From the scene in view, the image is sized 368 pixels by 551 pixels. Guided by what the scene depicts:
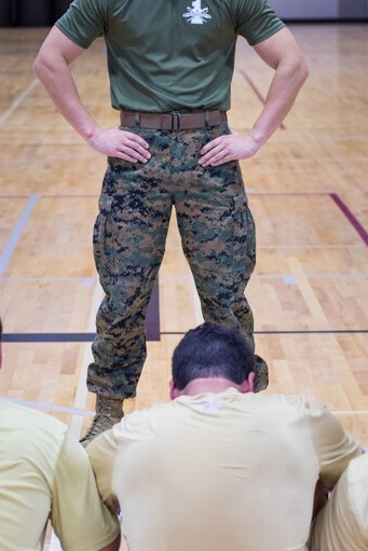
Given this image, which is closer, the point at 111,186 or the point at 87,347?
the point at 111,186

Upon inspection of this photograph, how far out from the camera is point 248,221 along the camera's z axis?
26.3 ft

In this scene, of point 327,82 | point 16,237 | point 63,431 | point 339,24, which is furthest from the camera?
point 339,24

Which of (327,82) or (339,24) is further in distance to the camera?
(339,24)

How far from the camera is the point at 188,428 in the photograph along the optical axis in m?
5.11

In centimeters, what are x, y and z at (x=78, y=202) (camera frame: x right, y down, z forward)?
(-78, -54, 1723)

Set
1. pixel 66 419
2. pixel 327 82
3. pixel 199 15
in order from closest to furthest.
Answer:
1. pixel 199 15
2. pixel 66 419
3. pixel 327 82

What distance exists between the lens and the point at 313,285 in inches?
513

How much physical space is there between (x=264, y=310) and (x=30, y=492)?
695 cm

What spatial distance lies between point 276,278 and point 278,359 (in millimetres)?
2608

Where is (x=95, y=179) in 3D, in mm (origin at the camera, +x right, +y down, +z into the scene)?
(-713, -774, 18797)

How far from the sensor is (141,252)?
7.92 metres

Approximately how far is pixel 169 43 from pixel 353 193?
10.3 metres

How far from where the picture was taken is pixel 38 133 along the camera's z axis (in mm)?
23613

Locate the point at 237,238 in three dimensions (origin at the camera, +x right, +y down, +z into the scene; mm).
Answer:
(184, -125, 7940)

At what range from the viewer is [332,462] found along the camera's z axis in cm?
560

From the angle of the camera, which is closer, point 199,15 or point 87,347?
point 199,15

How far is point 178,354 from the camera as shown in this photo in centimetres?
551

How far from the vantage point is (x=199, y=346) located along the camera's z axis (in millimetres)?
5443

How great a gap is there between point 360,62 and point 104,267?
89.8ft

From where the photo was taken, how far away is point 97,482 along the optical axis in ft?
18.3

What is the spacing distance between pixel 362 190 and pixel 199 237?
1016cm

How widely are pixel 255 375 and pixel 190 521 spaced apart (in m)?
3.40
